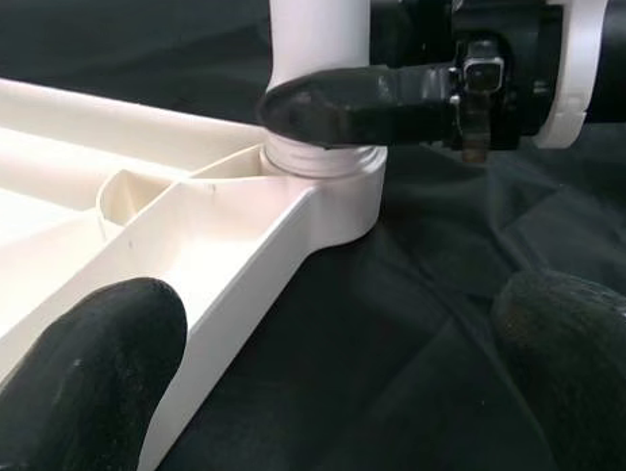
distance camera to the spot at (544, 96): 18.5 centimetres
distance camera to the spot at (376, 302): 23.2 centimetres
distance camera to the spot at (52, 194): 27.1 centimetres
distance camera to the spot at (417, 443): 18.2 centimetres
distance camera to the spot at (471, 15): 17.6 centimetres
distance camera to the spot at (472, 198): 28.5 centimetres
